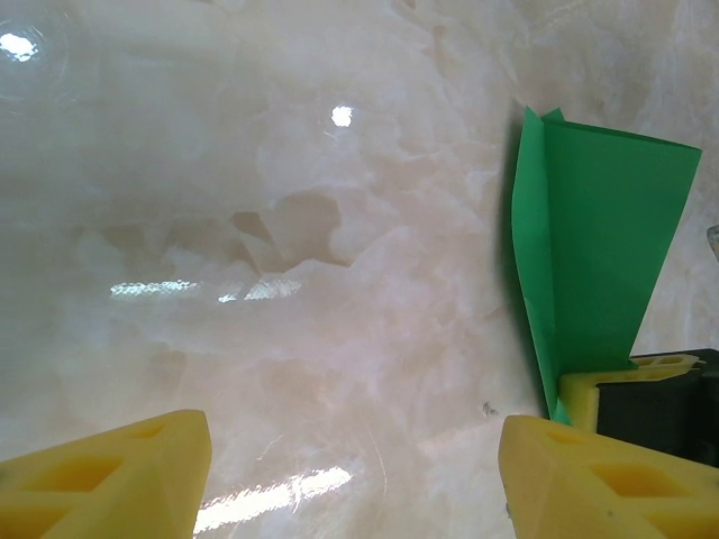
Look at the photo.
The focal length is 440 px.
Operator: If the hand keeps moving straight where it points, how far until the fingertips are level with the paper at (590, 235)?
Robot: 13.4 centimetres
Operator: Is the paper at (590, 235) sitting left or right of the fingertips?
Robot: right
